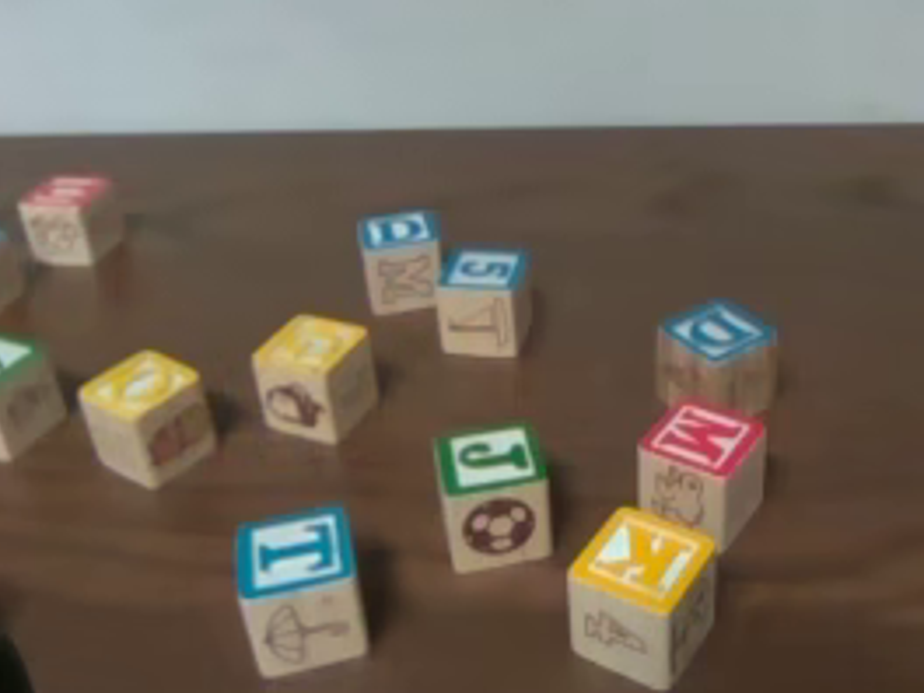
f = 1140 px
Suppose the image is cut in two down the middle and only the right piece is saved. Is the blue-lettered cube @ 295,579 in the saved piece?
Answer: no
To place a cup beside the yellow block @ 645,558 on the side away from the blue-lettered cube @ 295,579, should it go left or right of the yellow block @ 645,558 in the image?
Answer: right
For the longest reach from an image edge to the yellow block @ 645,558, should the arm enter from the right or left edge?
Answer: left
